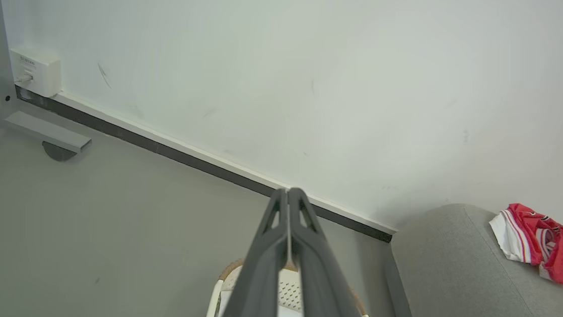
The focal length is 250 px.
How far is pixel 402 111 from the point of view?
61.8 cm

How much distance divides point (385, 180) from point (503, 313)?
0.409 m

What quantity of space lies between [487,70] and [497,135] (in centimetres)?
19.1

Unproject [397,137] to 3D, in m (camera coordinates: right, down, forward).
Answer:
(0.311, -0.055, 0.660)

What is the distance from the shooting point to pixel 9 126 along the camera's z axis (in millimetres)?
514

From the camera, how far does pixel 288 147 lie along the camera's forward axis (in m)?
0.697

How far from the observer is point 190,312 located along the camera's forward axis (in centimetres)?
45.5

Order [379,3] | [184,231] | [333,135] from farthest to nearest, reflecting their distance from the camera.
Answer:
[333,135] > [184,231] > [379,3]

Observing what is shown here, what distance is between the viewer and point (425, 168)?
27.84 inches

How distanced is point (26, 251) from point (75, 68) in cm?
43.6

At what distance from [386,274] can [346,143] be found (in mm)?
409

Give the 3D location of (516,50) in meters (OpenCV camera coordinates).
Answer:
(0.510, -0.236, 0.522)

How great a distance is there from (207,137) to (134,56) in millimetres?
254

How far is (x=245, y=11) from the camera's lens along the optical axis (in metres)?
0.521

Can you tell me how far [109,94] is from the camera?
0.638 metres

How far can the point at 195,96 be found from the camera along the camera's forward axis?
2.065 feet

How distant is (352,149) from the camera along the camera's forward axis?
0.688 m

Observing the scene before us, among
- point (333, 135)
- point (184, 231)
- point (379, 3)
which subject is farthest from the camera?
point (333, 135)

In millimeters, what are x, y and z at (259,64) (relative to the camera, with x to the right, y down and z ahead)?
(-51, -215, 578)

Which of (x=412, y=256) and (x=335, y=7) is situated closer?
(x=335, y=7)

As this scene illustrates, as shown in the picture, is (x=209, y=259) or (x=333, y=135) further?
(x=333, y=135)

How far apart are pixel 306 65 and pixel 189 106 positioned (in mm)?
313
